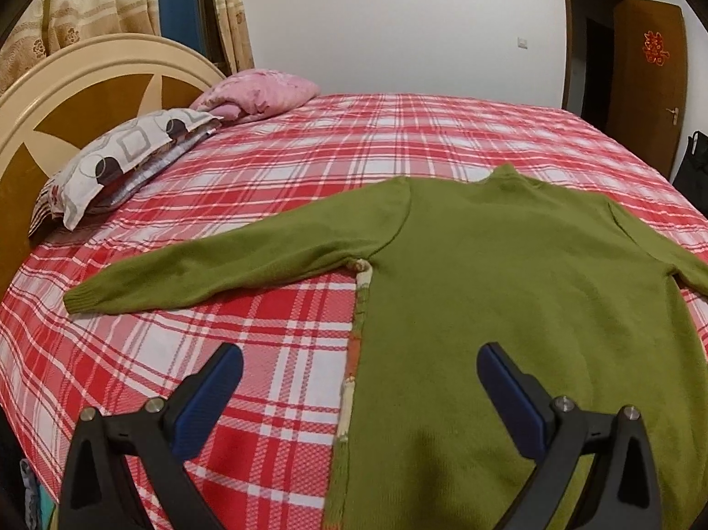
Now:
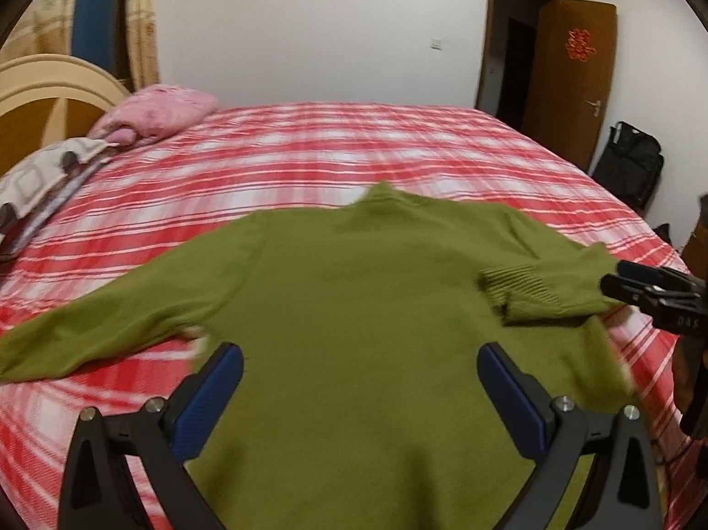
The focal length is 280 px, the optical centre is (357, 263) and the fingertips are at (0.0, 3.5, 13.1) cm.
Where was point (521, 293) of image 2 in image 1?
[624, 268]
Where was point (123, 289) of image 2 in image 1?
[269, 228]
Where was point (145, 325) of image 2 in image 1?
[305, 257]
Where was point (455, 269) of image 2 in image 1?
[571, 241]
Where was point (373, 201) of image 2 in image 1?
[500, 179]
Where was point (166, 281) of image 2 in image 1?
[320, 224]
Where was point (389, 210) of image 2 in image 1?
[514, 188]
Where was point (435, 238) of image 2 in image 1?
[552, 215]
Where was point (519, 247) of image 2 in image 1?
[619, 231]
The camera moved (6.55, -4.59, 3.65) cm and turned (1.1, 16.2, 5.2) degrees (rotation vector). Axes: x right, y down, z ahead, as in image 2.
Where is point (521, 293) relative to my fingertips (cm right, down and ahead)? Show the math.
In image 1: (624, 268)
Lens distortion: too large to triangulate
Estimated depth ~ 24.8 cm
Right of the camera ~ 16.6 cm
Down from the camera ~ 3.1 cm
Offset = (right, down, depth) - fingertips = (16.6, 3.1, 24.8) - (0.0, 3.5, 13.1) = (16.6, -0.4, 11.7) cm
Would the fingertips close on that exact spot? no
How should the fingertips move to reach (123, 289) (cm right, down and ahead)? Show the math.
In image 1: (269, 228)
Lens distortion: too large to triangulate
Estimated depth ~ 20.6 cm
Right of the camera ~ -23.3 cm
Down from the camera ~ 2.6 cm
Offset = (right, down, depth) - fingertips = (-23.3, 2.6, 20.6) - (0.0, 3.5, 13.1) = (-23.3, -0.9, 7.5) cm
Would the fingertips close on that exact spot? no
